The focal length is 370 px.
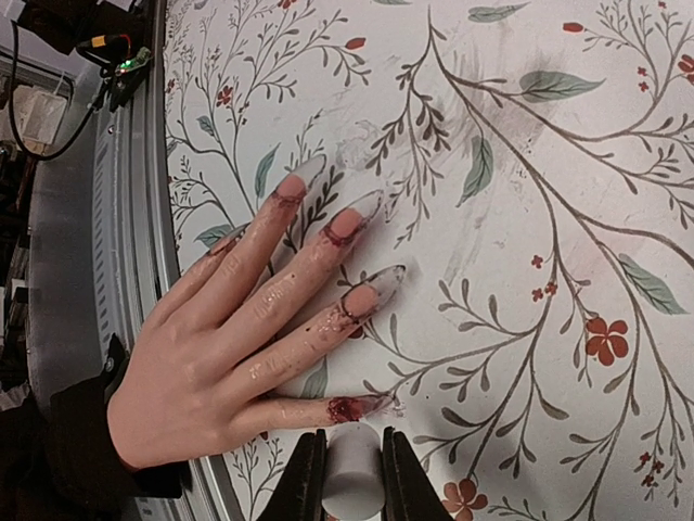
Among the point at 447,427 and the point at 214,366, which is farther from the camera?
the point at 214,366

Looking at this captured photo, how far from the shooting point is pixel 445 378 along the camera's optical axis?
11.8cm

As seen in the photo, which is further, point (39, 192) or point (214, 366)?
point (39, 192)

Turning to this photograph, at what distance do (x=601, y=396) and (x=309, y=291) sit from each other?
107 mm

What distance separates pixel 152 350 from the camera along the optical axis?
15.9cm

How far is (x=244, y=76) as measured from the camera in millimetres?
202

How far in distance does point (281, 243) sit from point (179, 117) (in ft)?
0.496

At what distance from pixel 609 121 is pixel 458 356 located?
0.097m

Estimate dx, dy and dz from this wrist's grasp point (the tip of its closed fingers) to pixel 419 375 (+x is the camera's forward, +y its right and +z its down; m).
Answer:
(0.030, 0.023, -0.012)

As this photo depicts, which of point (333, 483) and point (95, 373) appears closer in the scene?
point (333, 483)

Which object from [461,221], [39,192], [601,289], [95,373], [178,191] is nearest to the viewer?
[601,289]

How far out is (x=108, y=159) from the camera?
0.302 metres

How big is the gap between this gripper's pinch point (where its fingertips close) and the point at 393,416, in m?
0.036

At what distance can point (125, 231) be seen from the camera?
258 millimetres

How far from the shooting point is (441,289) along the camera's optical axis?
12.4 centimetres

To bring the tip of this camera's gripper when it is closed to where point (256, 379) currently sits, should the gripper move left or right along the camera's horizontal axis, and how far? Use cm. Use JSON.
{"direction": "left", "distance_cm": 3.7}

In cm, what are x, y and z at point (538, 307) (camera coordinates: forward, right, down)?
(10.5, 6.0, 1.6)

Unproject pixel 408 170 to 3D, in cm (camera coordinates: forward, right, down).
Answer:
(13.6, 2.3, -3.3)

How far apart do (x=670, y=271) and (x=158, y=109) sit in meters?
0.338

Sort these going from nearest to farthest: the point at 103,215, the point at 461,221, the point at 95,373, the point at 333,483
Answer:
the point at 333,483 < the point at 461,221 < the point at 95,373 < the point at 103,215

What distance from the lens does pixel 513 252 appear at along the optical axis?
0.368 feet

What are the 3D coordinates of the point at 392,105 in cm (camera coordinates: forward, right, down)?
(14.4, 1.8, -6.3)

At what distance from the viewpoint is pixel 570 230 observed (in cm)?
10.3

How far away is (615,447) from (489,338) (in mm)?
58

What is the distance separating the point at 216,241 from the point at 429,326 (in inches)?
4.32

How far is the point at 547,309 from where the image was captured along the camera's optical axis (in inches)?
4.09

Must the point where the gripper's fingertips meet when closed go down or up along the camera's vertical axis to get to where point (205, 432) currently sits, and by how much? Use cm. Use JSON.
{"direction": "down", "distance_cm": 2.5}
